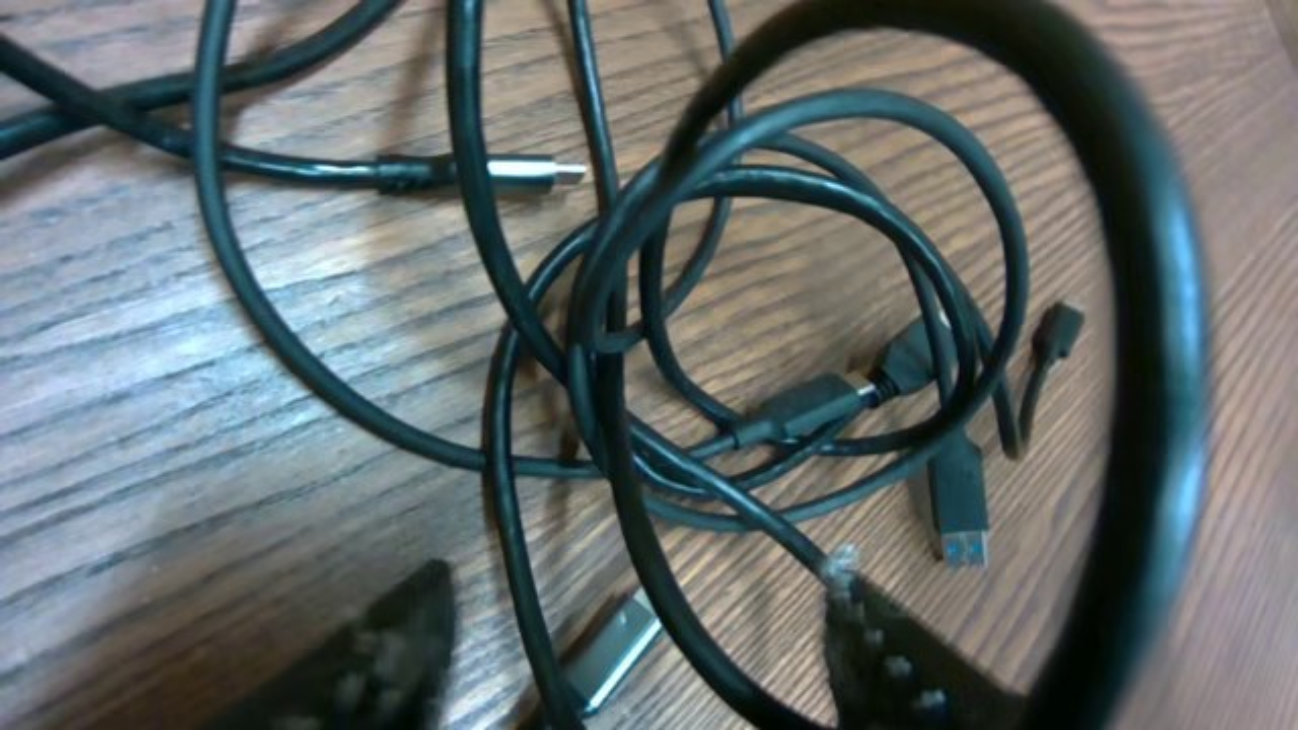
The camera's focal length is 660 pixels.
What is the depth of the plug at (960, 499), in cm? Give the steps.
True size ≈ 2.0 cm
Opposite edges: (916, 504), (985, 497)
Size in the image = √((985 - 916)² + (504 - 497)²) = 69 px
Depth = focal length · true size / size in the image = 660 · 2.0 / 69 = 19.1 cm
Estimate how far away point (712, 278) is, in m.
0.174
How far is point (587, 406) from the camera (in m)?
0.126
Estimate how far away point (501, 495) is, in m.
0.131
